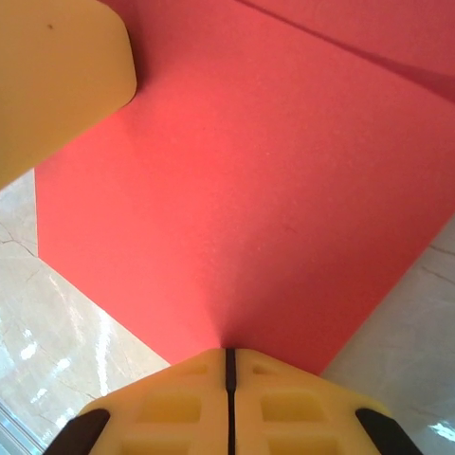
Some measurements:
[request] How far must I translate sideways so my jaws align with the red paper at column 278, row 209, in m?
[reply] right: 0.008
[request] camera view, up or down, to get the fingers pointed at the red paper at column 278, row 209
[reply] up
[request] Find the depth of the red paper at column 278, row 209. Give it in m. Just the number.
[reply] 0.068
